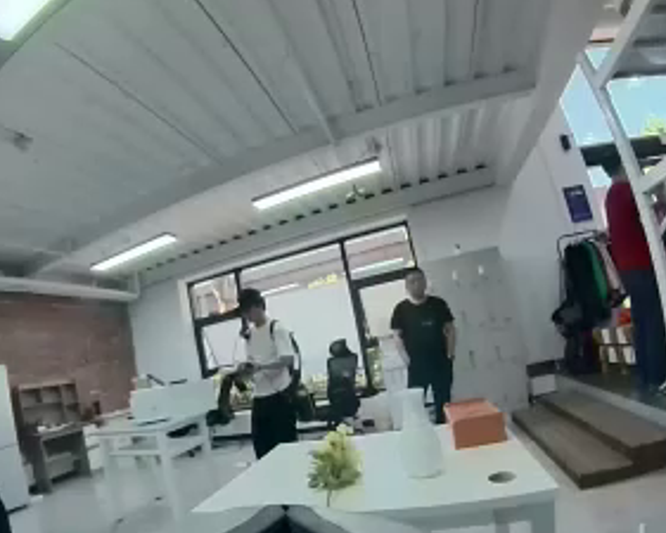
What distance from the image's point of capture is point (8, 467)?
2.270 metres

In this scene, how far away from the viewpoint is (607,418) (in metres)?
2.089

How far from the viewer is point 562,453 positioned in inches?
76.48

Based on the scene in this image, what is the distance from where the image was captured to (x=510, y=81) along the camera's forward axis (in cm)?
258.2

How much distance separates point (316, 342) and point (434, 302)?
6.845 ft

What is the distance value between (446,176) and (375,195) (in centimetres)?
91.0

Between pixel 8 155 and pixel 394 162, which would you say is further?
pixel 394 162

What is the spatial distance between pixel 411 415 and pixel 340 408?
119.51 inches

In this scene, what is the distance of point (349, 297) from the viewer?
15.212ft

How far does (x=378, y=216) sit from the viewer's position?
15.321 feet

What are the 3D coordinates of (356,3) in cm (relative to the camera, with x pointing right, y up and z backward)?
(16.2, 148.5, -185.6)

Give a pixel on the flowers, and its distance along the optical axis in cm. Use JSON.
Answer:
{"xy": [337, 467], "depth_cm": 75.9}

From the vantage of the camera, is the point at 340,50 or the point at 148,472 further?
the point at 148,472

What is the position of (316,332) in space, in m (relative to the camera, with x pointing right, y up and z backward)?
(-0.213, -0.877, -4.673)

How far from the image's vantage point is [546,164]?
424.7 centimetres

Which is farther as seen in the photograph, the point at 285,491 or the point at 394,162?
the point at 394,162

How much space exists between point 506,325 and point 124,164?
3.937 meters

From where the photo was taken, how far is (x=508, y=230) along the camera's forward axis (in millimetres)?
4208
